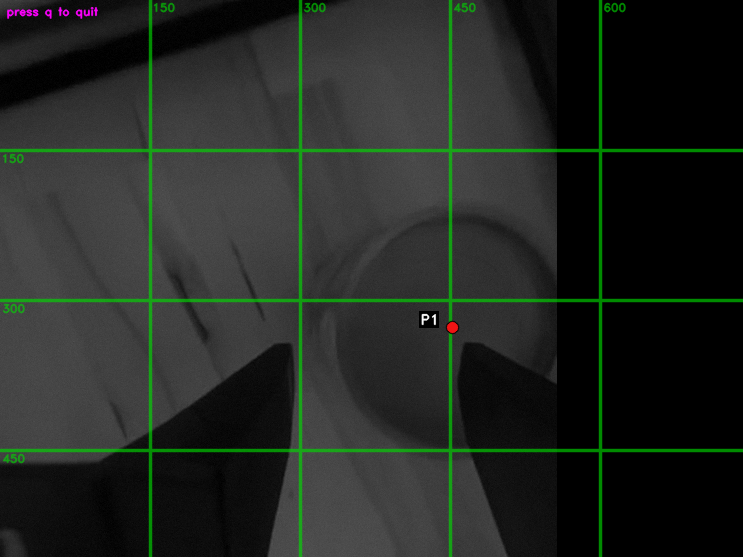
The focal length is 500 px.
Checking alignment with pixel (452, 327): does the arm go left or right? Right.
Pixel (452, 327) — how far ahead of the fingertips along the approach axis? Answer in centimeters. 3.3 centimetres.
